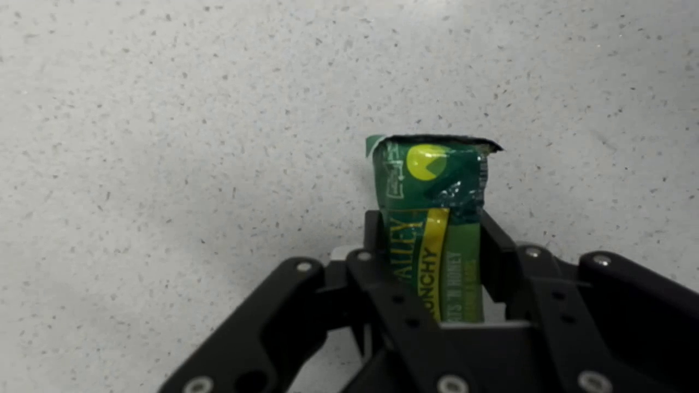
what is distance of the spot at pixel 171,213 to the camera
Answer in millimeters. 223 mm
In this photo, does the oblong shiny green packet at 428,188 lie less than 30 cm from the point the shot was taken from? yes
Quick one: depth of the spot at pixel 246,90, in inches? 8.1 in
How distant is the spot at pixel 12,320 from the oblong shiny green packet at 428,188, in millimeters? 266 mm
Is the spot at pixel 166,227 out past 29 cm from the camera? no
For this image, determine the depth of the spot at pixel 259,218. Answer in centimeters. 22.2 cm
